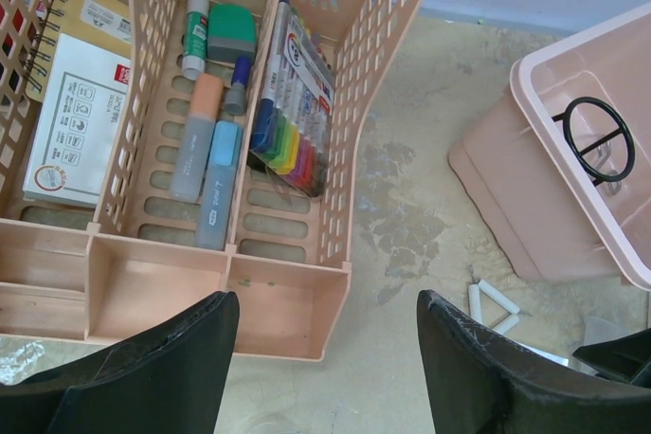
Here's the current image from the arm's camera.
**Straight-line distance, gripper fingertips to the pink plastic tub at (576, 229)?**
About 280 mm straight-line.

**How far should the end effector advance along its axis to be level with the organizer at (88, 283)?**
60 mm ahead.

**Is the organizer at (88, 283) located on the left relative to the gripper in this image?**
Yep

